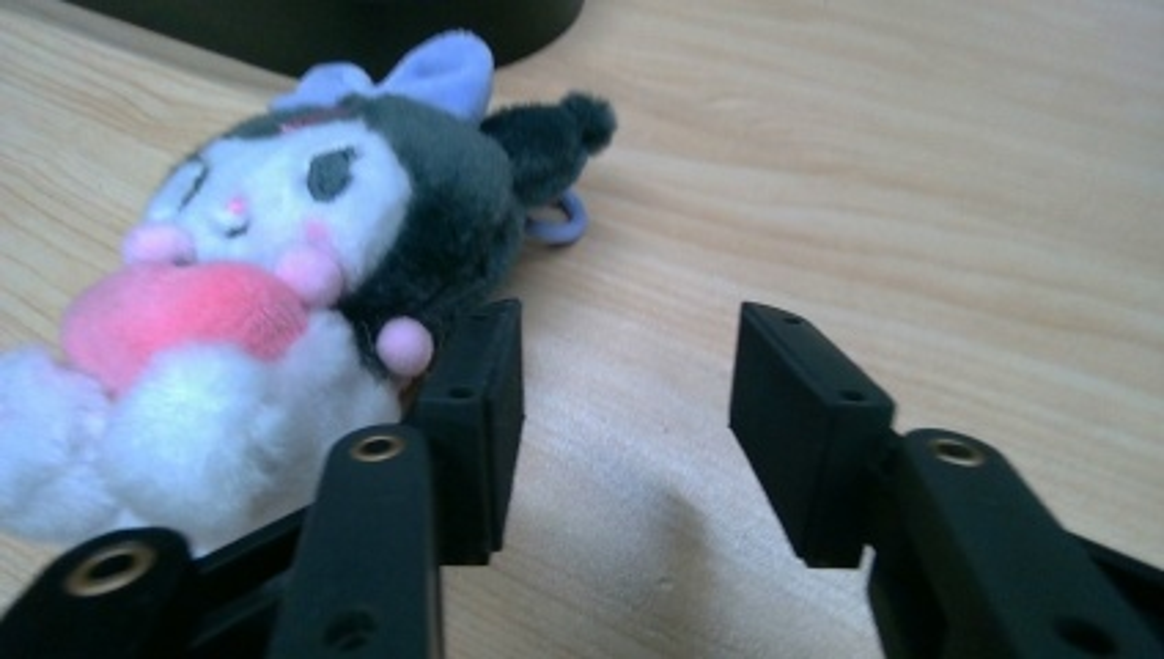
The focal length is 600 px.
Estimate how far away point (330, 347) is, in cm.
9.2
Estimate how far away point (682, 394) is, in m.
0.136
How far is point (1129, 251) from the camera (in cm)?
17.2
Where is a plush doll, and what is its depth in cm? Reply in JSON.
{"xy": [262, 330], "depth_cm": 8.4}
